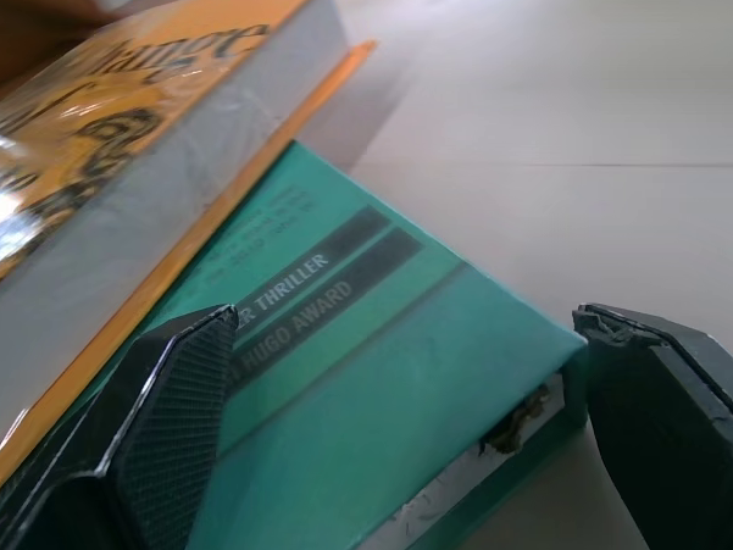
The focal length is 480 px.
At what distance from the camera does the surface at (148, 94) appear? Answer in a sentence.
The distance between the lens and the surface at (148, 94) is 144 mm.
how far the yellow-orange book at (110, 162) from the teal book at (378, 381)
Answer in a sentence.
Measured in 3D, the distance from the yellow-orange book at (110, 162) to the teal book at (378, 381) is 91 mm.
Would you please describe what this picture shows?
A close-up view shows two dark gripper jaws around a green book with a damaged edge, with an orange book resting on it, on a pale surface.
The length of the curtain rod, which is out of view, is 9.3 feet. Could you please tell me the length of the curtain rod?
The curtain rod is 9.3 feet long.
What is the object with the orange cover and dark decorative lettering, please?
It is a book.
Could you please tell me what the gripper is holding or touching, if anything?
The gripper's jaws are on either side of an object with a green cover, but it isn't clear whether they are touching it.
